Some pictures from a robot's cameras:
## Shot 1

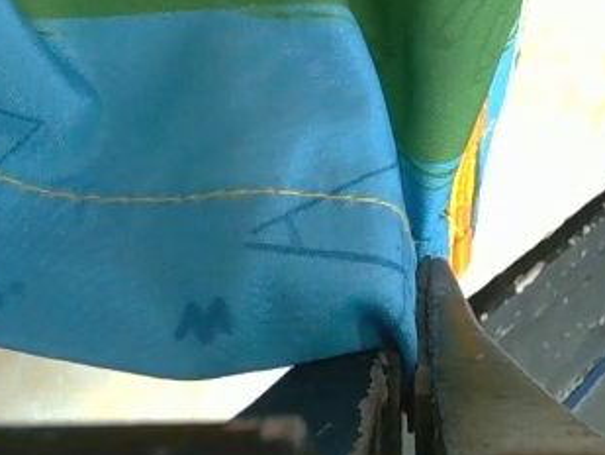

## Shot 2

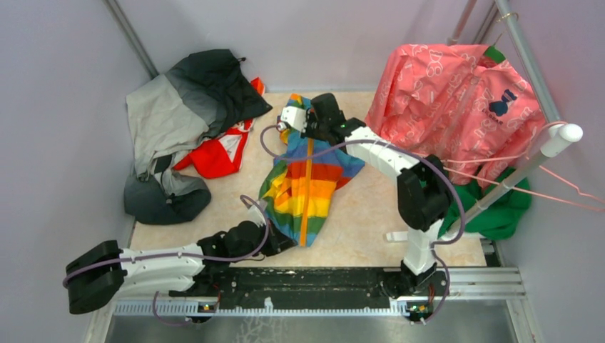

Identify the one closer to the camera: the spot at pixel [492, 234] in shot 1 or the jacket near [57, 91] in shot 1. The jacket near [57, 91] in shot 1
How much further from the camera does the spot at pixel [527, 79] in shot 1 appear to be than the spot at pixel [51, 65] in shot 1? 13.1 cm
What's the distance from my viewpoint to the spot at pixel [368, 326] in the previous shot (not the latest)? 10.6 cm
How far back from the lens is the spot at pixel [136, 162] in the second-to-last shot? 12.3 cm
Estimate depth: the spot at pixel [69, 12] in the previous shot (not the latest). 12.4 cm
